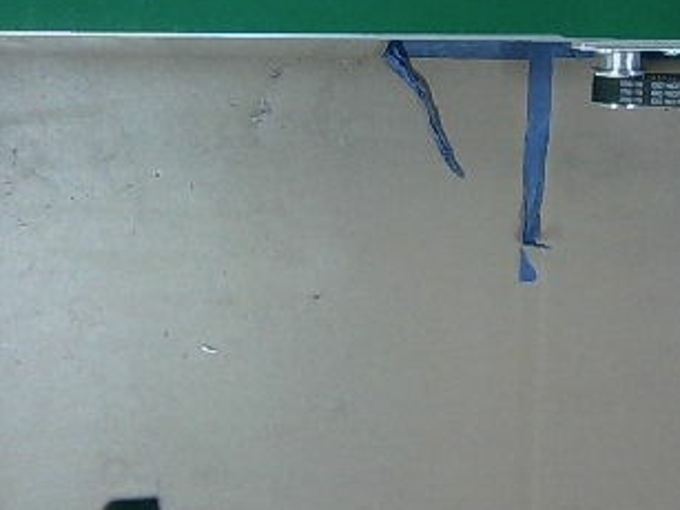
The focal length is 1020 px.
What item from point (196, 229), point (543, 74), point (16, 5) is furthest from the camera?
point (196, 229)

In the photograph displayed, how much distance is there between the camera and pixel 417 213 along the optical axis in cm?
44.2

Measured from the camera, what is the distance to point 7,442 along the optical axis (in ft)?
1.58

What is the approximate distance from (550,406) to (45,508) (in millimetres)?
234

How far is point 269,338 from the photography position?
18.15 inches

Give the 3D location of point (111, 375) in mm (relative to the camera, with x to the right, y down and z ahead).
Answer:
(-101, 53, 470)

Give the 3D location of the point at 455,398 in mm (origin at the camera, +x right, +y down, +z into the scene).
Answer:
(52, 63, 463)

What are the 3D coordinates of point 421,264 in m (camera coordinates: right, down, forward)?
(0.036, 0.004, 0.448)

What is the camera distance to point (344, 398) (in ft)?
1.53

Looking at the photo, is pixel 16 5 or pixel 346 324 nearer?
pixel 16 5

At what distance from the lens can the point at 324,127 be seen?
43.4cm

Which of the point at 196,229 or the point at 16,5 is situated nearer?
the point at 16,5

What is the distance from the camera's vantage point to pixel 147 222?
450 millimetres

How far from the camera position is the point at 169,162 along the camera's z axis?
1.451 feet

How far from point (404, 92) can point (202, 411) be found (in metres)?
0.17

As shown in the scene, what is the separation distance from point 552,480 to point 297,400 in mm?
121

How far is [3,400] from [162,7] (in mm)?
213

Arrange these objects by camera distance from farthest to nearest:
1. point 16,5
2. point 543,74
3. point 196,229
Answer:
point 196,229 > point 543,74 > point 16,5

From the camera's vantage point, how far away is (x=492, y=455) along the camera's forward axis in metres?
0.47

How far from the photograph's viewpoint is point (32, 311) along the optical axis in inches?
18.28

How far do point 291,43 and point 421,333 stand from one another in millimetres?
139

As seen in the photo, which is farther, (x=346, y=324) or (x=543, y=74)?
(x=346, y=324)
